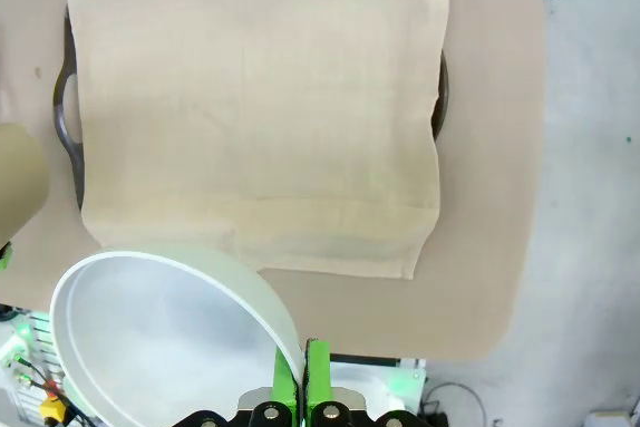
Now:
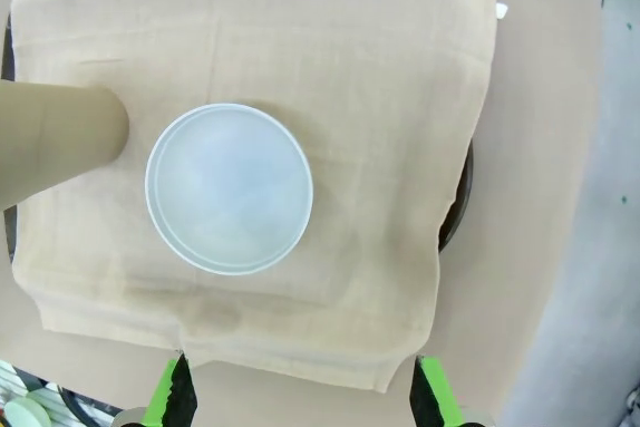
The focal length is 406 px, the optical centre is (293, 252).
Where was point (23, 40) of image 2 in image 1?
[81, 26]
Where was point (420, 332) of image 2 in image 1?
[432, 209]
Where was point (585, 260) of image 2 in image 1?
[599, 201]
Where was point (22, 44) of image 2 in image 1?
[80, 29]
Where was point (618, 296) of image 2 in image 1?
[636, 234]
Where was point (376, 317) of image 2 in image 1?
[393, 203]
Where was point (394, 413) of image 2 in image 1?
[423, 300]
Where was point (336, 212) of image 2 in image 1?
[350, 122]
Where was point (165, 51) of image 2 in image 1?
[204, 20]
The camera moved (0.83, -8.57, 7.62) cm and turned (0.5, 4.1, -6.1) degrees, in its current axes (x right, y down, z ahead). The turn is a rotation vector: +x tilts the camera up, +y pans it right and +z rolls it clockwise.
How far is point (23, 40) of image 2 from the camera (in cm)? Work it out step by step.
Match in image 1: (81, 26)
Lens distortion: too large to triangulate
Depth by eye ≈ 27.2 cm
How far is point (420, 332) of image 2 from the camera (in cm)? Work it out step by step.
Match in image 1: (432, 209)
Lens distortion: too large to triangulate
Depth by eye ≈ 30.0 cm
